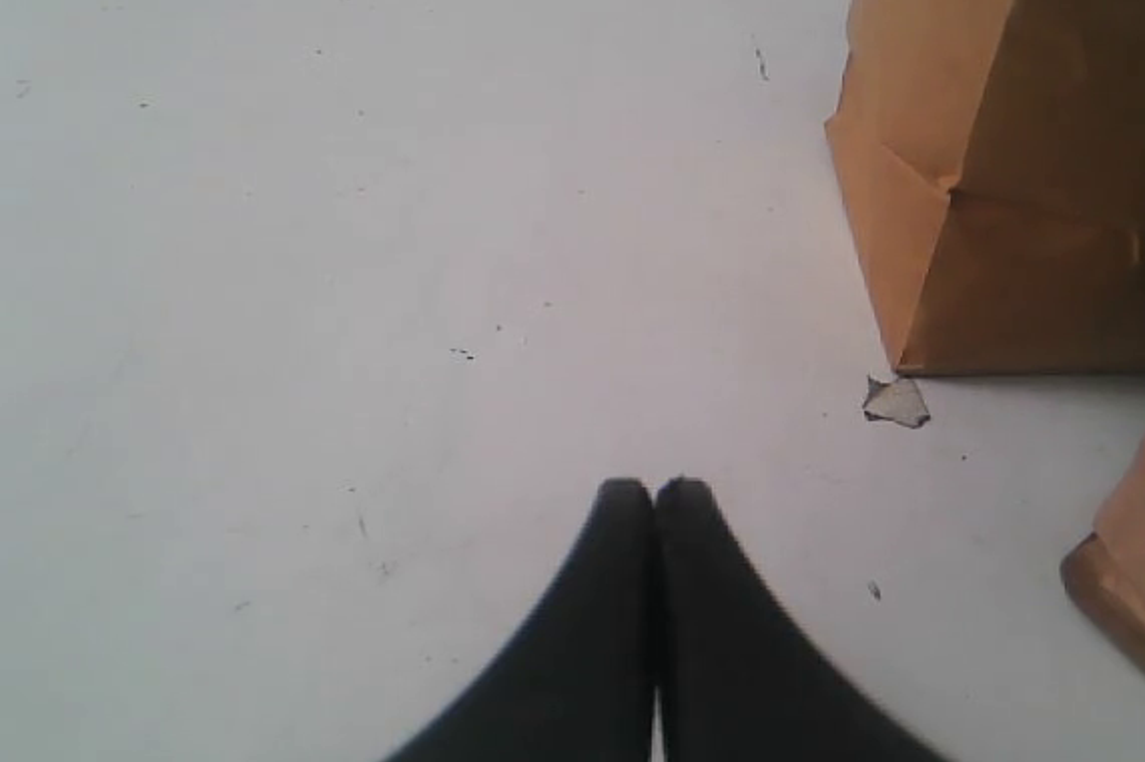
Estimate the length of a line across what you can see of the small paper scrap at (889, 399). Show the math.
Physical size ~ 2.0 cm
Edges: (864, 395), (927, 406)
Apparent size = sqrt((927 - 864)**2 + (406 - 395)**2) = 64 px
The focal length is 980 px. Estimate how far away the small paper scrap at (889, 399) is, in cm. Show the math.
Depth = focal length * physical size / apparent size = 980 * 2.0 / 64 = 30.6 cm
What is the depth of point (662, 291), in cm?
35.0
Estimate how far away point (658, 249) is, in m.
0.37
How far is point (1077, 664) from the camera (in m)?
0.25
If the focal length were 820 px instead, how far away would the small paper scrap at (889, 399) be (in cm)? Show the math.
Depth = focal length * physical size / apparent size = 820 * 2.0 / 64 = 25.6 cm
